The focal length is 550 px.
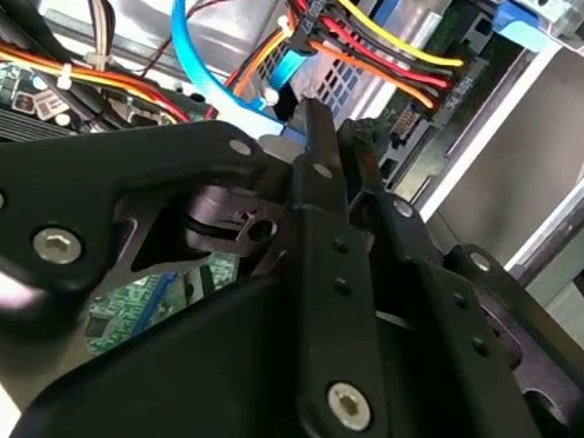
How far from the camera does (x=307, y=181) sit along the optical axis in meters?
0.11

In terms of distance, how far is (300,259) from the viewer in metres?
0.09

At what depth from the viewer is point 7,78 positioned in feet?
0.89

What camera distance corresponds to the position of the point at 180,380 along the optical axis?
0.221 feet

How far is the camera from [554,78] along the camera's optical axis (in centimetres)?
23.4

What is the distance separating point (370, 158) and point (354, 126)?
1.9cm

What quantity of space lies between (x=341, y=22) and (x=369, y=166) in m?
0.05

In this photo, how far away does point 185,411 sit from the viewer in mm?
64

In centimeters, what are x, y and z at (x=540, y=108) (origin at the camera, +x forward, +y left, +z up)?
(23.9, -11.0, 4.9)

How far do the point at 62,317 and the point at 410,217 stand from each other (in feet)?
0.26

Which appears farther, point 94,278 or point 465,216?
point 465,216

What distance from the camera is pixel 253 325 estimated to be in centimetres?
8.0

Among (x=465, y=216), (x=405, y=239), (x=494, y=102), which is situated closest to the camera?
(x=405, y=239)

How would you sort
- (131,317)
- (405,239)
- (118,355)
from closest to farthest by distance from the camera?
(118,355), (405,239), (131,317)

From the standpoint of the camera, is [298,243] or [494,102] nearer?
[298,243]

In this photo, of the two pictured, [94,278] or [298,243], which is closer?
[94,278]

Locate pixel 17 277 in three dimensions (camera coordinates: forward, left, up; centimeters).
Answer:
(6.6, 3.3, -0.7)

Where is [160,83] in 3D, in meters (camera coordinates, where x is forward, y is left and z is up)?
(0.306, 0.075, 0.077)

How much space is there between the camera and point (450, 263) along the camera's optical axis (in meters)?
0.12

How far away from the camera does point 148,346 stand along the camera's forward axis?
70 millimetres

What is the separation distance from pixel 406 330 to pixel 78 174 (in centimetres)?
5.9

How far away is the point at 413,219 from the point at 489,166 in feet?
0.51

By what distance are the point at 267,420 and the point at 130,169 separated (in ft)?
0.15
